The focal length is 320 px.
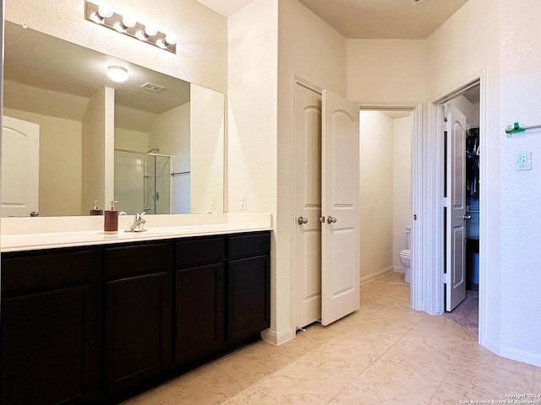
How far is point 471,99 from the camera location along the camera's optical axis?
4.25 m

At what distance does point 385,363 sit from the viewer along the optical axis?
2.13 meters

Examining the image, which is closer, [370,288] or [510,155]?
[510,155]

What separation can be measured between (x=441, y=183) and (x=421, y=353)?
1612 millimetres

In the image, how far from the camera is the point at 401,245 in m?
4.96

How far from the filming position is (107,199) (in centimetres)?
212

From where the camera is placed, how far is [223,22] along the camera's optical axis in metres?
2.79

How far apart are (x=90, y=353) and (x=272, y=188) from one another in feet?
4.99

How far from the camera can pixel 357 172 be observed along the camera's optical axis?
3143 millimetres

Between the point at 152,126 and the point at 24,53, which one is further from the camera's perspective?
the point at 152,126

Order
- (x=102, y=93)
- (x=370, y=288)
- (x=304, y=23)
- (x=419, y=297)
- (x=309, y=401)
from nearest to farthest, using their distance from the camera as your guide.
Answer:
1. (x=309, y=401)
2. (x=102, y=93)
3. (x=304, y=23)
4. (x=419, y=297)
5. (x=370, y=288)

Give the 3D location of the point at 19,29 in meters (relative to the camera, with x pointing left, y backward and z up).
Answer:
(1.39, -1.79, 0.96)

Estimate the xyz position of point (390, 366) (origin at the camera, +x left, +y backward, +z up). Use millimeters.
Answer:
(-774, -2092, -1064)

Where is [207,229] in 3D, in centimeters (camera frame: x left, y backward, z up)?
(45, -231, -19)

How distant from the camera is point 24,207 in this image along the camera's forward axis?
1803mm

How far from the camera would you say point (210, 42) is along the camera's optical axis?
268 cm

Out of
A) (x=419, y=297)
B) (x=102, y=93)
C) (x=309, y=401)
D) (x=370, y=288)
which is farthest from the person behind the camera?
(x=370, y=288)

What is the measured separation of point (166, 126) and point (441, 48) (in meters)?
2.58

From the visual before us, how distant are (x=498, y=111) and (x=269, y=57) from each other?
1.72 metres

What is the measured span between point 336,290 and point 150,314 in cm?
165

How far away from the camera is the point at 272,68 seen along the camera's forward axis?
97.0 inches

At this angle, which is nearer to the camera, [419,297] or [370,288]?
[419,297]

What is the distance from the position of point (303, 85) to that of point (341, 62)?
0.75m
